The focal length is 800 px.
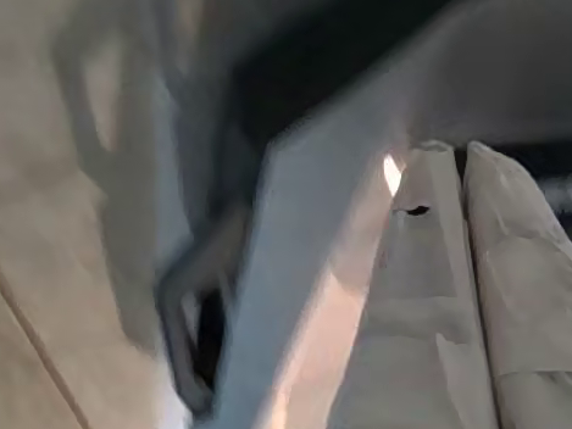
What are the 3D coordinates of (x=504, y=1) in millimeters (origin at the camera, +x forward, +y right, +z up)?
(389, 110, 107)

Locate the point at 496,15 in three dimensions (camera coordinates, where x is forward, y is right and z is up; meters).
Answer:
(0.393, 0.108, 0.101)

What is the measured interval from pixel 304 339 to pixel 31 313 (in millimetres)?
398

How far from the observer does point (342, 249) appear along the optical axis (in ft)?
1.57

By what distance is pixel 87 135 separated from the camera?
2.298 ft

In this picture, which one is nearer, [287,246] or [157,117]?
[287,246]

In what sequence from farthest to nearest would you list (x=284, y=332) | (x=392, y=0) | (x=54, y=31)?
(x=54, y=31) → (x=284, y=332) → (x=392, y=0)

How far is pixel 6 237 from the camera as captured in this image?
758 mm

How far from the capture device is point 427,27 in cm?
39.4

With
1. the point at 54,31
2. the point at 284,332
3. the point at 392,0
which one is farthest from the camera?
the point at 54,31

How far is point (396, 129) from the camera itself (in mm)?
427

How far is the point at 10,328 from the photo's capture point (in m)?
0.84

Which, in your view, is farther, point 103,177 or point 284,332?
point 103,177

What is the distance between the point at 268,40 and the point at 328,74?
9.55 inches

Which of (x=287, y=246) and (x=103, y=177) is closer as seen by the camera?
(x=287, y=246)

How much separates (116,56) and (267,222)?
255mm

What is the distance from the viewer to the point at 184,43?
0.66 m

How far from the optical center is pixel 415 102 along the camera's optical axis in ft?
1.37

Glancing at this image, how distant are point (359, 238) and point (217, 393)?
18.9 centimetres

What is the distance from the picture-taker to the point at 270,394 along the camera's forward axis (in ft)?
1.85

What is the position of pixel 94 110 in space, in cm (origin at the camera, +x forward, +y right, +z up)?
(68.5, -15.5, 8.6)

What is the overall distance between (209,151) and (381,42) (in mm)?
340

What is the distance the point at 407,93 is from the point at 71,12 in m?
0.32
